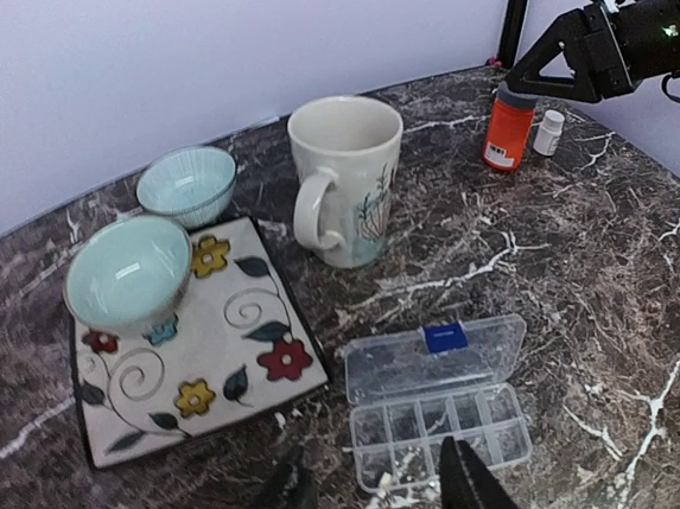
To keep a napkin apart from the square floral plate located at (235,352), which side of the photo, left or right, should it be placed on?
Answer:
Right
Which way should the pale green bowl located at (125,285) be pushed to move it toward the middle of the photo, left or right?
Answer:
Right
